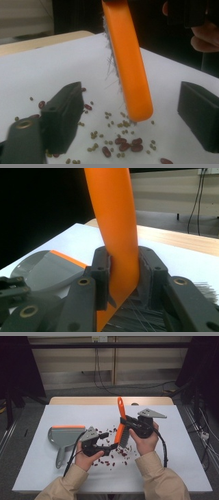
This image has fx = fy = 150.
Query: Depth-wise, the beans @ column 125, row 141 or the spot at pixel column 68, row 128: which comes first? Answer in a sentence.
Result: That's the spot at pixel column 68, row 128.
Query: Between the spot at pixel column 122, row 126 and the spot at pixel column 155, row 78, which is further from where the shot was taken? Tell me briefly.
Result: Looks like the spot at pixel column 155, row 78.
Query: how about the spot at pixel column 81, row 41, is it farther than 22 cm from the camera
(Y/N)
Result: Y
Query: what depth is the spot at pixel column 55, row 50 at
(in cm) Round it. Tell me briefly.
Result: 39 cm, roughly.
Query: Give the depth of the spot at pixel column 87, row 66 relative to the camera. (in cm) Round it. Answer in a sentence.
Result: I'd say 35 cm.
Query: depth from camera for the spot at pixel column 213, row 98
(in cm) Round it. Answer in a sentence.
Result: I'd estimate 7 cm.
